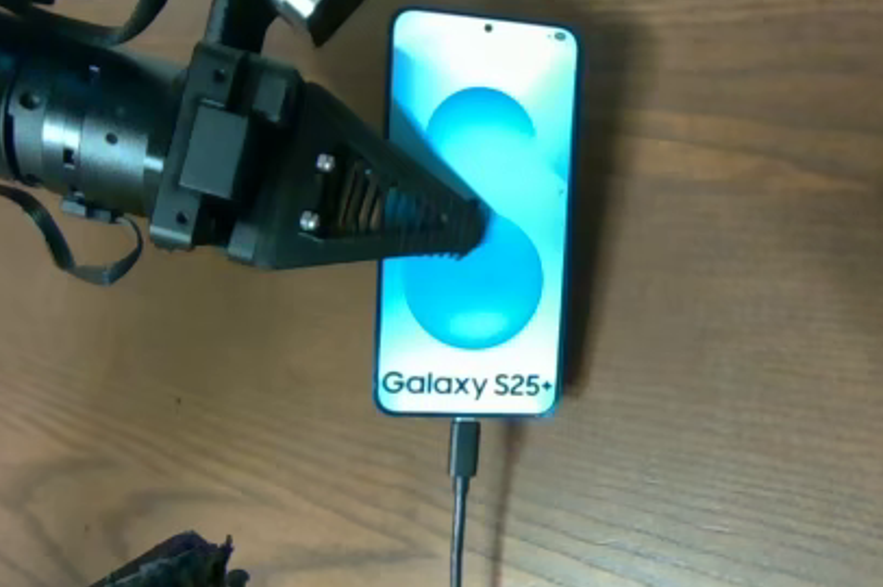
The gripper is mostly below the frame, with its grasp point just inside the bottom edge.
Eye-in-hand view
What three-part shift, in the hand's frame, reaches the phone located at <483, 70>? -> Left by 2.7 cm, up by 4.4 cm, forward by 22.3 cm
